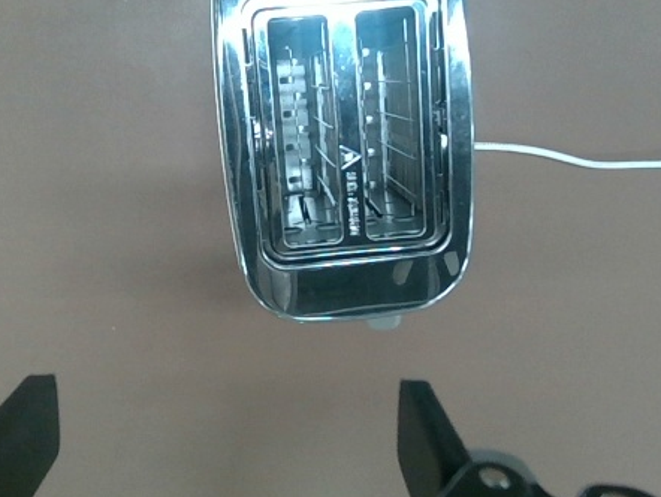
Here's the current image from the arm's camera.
Operator: I need to know whether the toaster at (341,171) is less than 10cm from the hand's fingertips. Reply YES or NO.
Robot: NO
